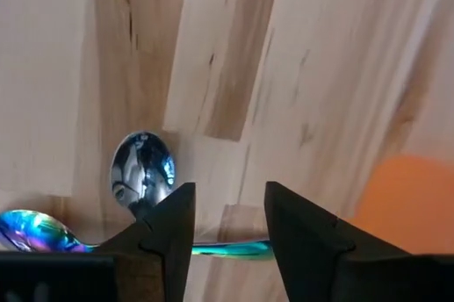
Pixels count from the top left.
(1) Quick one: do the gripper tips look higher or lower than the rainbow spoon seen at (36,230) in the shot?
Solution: higher
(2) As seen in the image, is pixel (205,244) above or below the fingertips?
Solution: below
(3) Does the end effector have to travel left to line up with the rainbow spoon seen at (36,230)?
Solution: yes
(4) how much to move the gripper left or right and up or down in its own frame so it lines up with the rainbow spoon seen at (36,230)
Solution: 0.099 meters left, then 0.035 meters down
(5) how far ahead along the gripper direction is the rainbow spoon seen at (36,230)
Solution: 0.025 meters
